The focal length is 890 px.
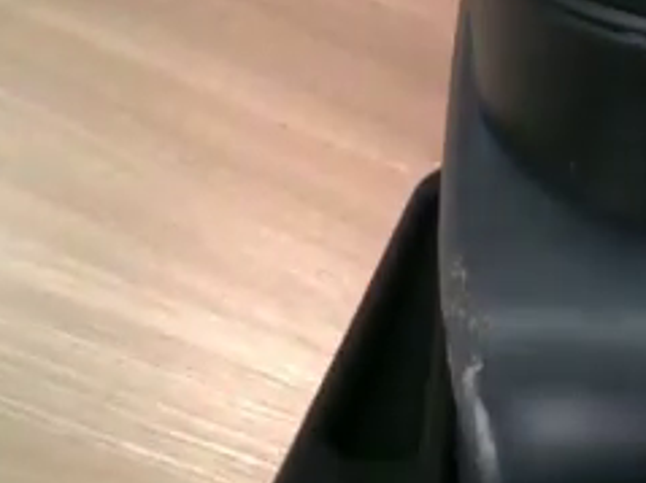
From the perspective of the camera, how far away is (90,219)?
505 millimetres

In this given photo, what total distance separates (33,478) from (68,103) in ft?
0.671

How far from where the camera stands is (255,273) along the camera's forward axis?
501mm

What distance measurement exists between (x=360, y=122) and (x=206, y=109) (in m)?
0.089

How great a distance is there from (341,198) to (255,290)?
0.075m

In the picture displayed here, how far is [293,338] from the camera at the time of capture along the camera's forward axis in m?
0.487

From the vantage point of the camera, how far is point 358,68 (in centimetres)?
57.2

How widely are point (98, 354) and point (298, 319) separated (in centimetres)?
9.8

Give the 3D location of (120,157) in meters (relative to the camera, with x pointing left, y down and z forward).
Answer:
(0.106, -0.046, 0.523)

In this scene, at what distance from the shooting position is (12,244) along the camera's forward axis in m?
0.495

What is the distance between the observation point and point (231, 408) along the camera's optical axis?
0.468 m

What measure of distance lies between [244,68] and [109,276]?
153 millimetres

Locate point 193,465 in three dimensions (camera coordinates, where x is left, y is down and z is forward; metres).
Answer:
(0.059, 0.108, 0.455)

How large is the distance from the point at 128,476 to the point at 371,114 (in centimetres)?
24.8

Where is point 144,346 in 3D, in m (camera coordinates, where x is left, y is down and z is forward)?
(0.086, 0.053, 0.479)

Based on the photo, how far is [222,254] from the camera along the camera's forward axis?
504mm

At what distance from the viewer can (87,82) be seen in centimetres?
54.2

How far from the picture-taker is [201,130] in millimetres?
537
